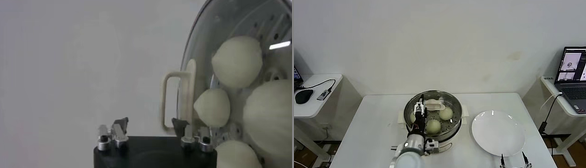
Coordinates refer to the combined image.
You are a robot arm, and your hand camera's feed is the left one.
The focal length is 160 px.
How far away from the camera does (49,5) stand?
20.63 inches

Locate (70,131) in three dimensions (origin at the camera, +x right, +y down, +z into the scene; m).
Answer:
(-0.270, 0.168, 0.547)

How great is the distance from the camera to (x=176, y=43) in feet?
1.78

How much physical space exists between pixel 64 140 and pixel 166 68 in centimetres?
44.2

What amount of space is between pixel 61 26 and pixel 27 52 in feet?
0.50

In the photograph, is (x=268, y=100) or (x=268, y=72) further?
(x=268, y=72)

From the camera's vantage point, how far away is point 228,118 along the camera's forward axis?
270 millimetres

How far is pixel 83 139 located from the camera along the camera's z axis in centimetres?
54.8

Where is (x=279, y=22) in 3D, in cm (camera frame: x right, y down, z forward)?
(16.2, -7.5, 18.7)

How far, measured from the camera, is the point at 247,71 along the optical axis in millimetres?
221

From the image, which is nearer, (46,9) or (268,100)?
(268,100)

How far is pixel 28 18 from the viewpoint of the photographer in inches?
20.68

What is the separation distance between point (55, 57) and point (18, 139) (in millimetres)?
320

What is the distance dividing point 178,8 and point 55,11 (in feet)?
1.39

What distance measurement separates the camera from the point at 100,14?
532 mm

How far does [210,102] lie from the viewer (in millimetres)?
278

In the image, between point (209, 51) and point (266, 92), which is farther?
point (209, 51)

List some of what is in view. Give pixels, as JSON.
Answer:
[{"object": "glass lid", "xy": [201, 48]}]
